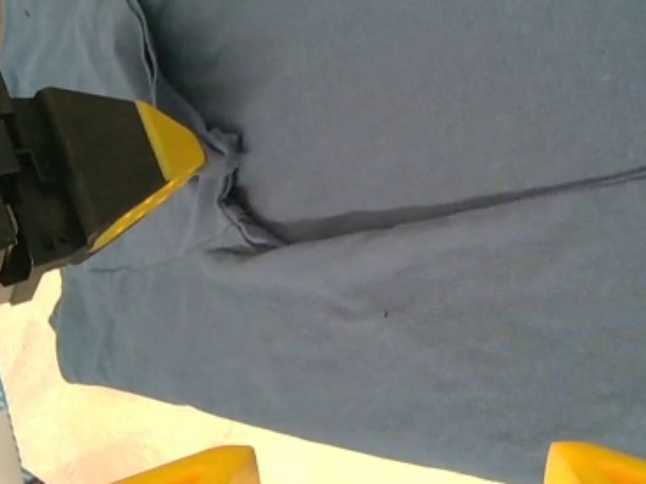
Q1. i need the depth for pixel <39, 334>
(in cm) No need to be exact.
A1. 60

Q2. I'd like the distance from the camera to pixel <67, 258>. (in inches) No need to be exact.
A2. 10

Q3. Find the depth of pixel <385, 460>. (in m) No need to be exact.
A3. 0.31

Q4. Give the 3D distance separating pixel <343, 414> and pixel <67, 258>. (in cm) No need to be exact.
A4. 14

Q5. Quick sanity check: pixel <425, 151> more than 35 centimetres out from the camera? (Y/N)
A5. N

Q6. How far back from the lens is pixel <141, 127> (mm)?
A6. 275

